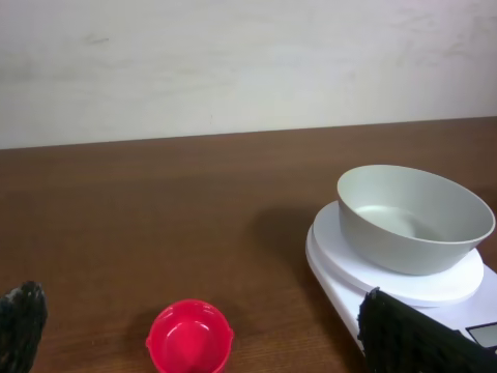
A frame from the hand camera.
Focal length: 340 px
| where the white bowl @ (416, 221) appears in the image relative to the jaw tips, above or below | Above |
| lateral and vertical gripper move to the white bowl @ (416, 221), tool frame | Right: 8.0 in / down: 4.0 in |
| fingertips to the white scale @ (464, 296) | 10.6 in |
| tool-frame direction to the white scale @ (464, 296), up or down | Down |
